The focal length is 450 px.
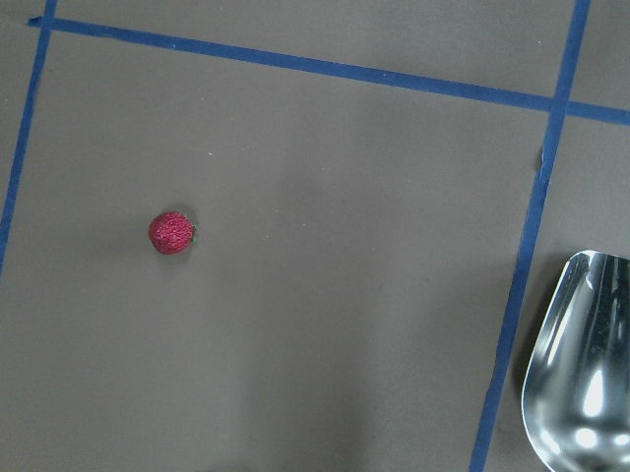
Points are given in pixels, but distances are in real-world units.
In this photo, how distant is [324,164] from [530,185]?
0.15 m

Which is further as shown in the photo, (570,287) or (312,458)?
(312,458)

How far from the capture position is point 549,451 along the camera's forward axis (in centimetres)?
29.2

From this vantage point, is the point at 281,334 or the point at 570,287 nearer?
the point at 570,287

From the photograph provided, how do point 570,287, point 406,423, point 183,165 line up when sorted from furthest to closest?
point 183,165, point 406,423, point 570,287

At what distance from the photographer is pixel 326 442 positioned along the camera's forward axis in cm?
33.7

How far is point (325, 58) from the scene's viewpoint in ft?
1.11

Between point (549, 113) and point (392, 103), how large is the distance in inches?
4.28

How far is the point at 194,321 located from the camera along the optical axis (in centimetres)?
35.1

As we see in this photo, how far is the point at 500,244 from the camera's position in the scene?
321mm

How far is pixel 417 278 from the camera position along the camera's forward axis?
1.078 feet

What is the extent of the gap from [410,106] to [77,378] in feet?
1.10

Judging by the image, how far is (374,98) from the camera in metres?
0.33

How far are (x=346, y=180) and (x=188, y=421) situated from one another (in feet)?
0.72

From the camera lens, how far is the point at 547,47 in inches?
12.47

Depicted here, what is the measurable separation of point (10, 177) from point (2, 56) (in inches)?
3.97

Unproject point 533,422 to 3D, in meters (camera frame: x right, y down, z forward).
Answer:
(0.142, 0.123, 0.298)

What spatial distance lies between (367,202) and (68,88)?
10.14 inches

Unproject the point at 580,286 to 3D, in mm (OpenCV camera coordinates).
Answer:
(176, 35, 303)

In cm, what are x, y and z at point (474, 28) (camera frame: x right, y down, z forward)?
(11.3, -14.7, 32.3)

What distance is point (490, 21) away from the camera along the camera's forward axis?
0.32 meters

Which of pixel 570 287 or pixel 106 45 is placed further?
pixel 106 45

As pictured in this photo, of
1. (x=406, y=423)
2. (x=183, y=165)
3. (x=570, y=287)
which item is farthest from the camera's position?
(x=183, y=165)
